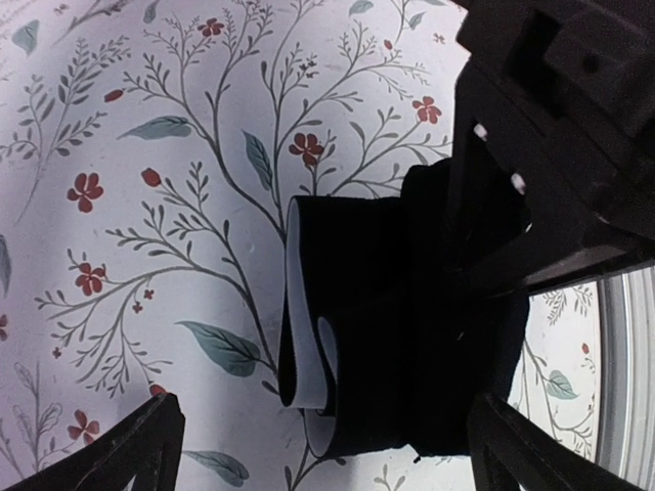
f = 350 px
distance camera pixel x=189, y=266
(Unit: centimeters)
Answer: 12.2
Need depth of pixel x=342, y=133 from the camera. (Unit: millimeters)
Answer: 154
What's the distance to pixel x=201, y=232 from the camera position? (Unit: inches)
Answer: 5.0
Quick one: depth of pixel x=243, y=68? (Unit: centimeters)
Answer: 15.0
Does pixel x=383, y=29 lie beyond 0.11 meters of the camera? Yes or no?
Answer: yes
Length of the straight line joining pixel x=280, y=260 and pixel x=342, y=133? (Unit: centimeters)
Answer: 6.5
